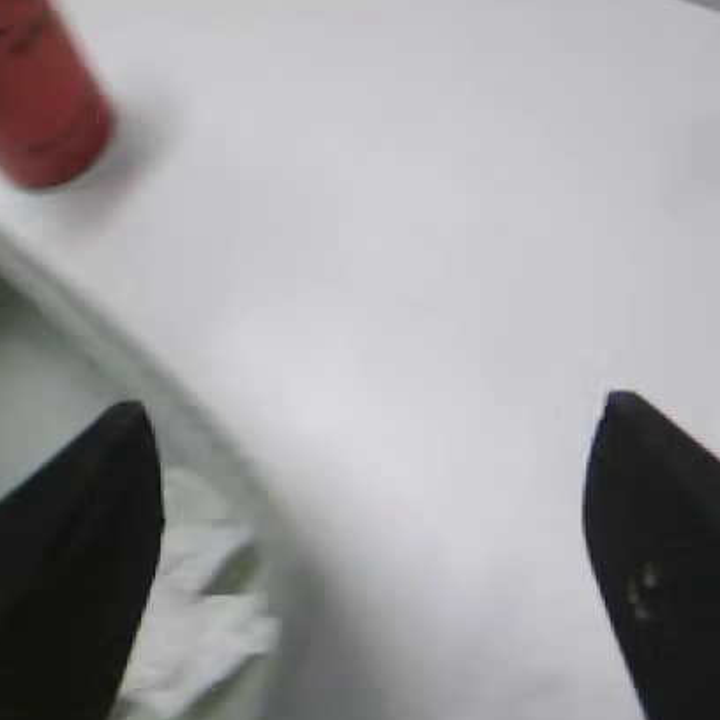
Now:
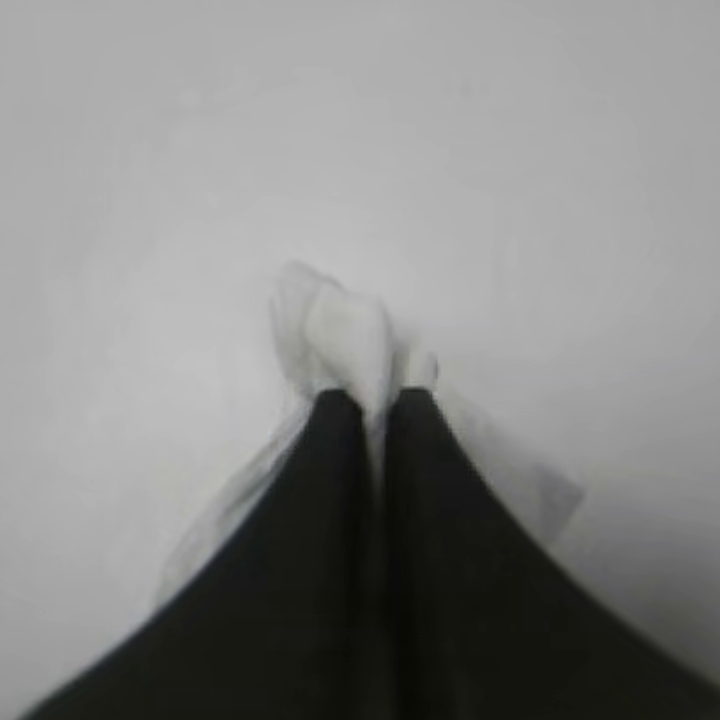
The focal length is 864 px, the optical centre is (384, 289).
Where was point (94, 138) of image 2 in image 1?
[682, 395]
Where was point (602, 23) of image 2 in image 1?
out of view
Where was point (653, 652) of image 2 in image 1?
on the gripper
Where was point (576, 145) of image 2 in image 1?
out of view
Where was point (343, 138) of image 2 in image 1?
out of view
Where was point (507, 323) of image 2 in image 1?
out of view
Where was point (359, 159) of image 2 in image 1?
out of view
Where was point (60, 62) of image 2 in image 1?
[668, 360]
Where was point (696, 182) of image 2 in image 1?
out of view
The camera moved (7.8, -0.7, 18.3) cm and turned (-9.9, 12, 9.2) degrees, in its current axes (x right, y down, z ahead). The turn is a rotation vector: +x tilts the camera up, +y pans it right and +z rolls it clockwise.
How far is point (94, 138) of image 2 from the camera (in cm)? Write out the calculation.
Same point in image 1: (682, 395)
Lens distortion: small
Without the rotation = (682, 395) rotated by (9.9, -12, -9.2) degrees = (491, 211)
Parallax in x = 491 - 94 = 397 px
Pixels from centre = 491 - 384 = 107 px
Depth = (focal length * move right - pixels from centre * move ahead) / parallax = (864 * 7.8 - 107 * 18.3) / 397 = (6739.2 - 1958.1) / 397 = 4781.1 / 397 = 12.0 cm
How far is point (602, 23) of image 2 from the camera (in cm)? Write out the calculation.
Same point in image 1: out of view, so can't triangulate
Depth by eye: about 12.8 cm
